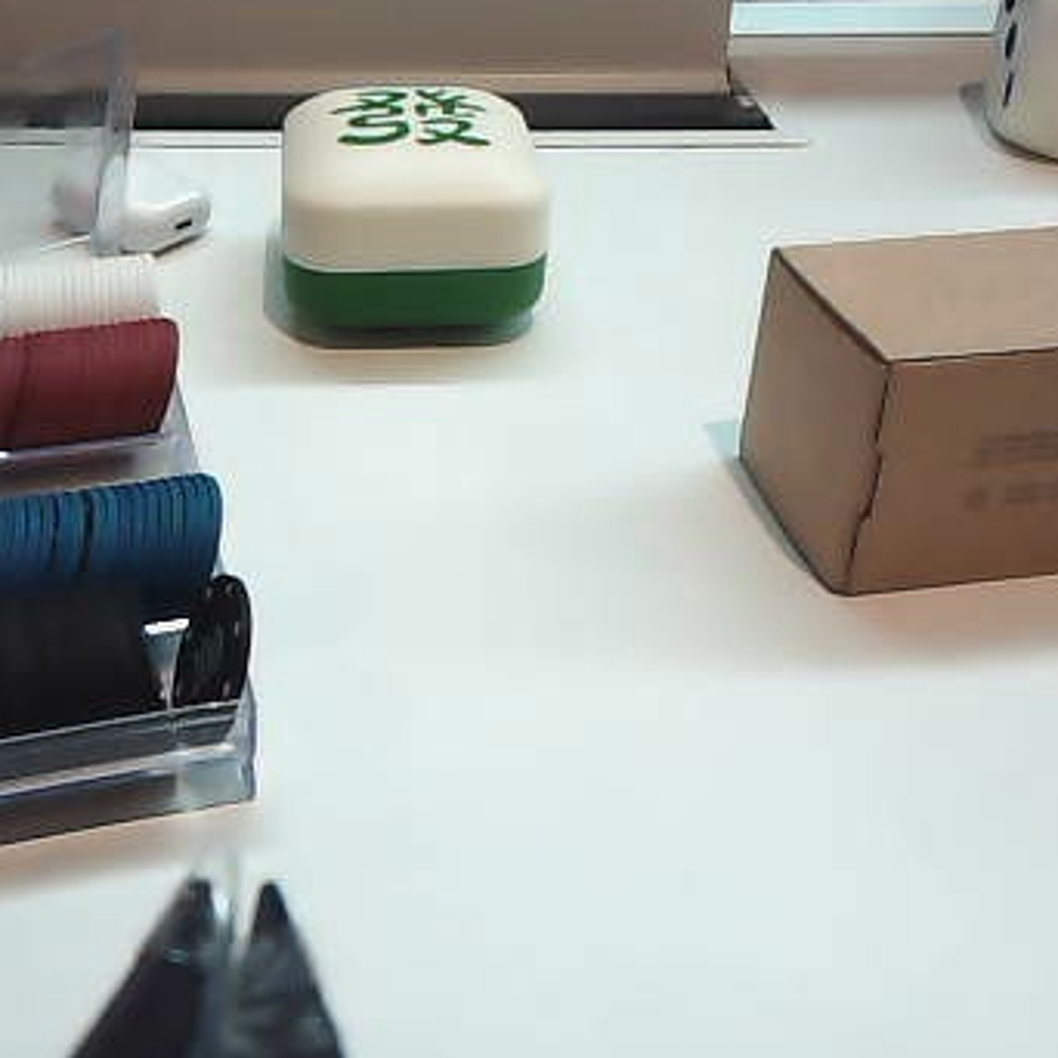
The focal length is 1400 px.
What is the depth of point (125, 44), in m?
0.675
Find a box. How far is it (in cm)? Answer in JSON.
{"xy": [972, 406], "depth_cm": 32.9}
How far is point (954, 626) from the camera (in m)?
0.342
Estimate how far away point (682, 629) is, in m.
0.341
